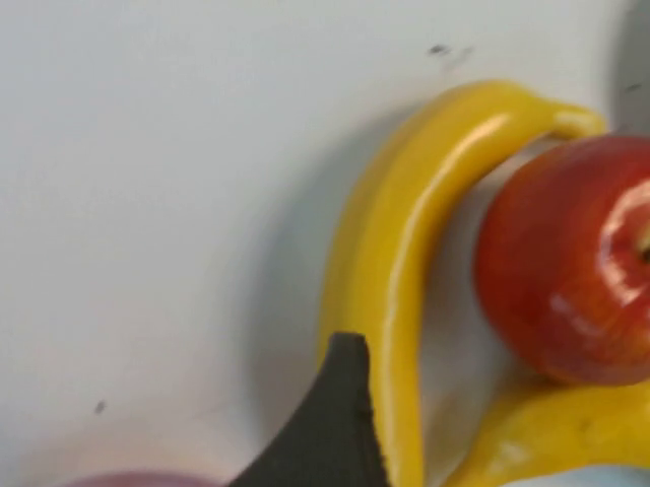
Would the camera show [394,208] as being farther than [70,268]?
No

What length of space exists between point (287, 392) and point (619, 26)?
7.79 inches

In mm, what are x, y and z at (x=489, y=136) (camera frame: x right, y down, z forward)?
(58, -42, 215)

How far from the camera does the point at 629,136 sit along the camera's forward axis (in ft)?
0.63

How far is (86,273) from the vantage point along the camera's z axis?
24.3cm

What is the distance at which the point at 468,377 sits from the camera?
244 mm

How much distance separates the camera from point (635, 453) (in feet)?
0.69

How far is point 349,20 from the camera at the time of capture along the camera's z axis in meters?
0.25

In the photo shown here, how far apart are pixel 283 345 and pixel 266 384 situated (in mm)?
16

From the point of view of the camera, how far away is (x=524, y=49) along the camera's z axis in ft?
0.82

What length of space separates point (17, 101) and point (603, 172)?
0.702ft

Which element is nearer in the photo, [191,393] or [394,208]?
[394,208]

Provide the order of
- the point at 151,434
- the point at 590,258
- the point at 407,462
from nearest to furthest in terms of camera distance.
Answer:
1. the point at 590,258
2. the point at 407,462
3. the point at 151,434

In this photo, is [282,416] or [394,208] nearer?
[394,208]

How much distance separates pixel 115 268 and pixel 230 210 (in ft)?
0.17

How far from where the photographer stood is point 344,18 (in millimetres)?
248

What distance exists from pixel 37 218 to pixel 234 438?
0.379ft

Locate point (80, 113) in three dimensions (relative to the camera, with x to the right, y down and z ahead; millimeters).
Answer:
(-95, -57, 244)

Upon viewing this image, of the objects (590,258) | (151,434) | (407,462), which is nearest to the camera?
(590,258)

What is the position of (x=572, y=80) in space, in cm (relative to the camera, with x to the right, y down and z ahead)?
(10.0, -7.1, 24.9)

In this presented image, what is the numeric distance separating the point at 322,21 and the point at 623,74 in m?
0.12

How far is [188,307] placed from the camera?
24.3cm

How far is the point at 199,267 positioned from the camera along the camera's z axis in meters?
0.24
